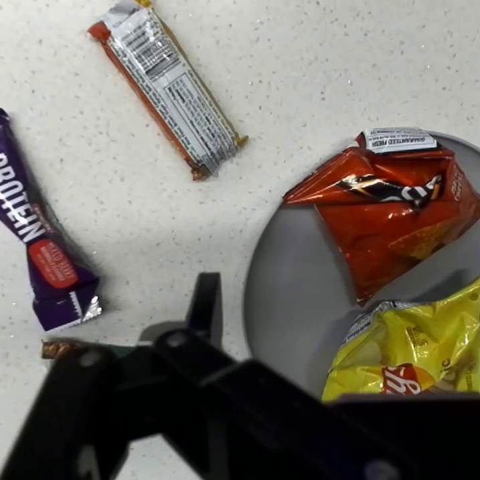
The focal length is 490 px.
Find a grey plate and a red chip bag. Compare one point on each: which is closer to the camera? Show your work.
Grey plate: pixel (299, 314), depth ≈ 39.9 cm
Red chip bag: pixel (397, 201), depth ≈ 33.1 cm
Depths: 33.1 < 39.9
Closer to the camera: red chip bag
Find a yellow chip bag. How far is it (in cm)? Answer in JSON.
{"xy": [412, 352], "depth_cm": 40.0}
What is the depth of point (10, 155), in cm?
30.7
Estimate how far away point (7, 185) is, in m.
0.303
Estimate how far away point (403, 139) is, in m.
0.332
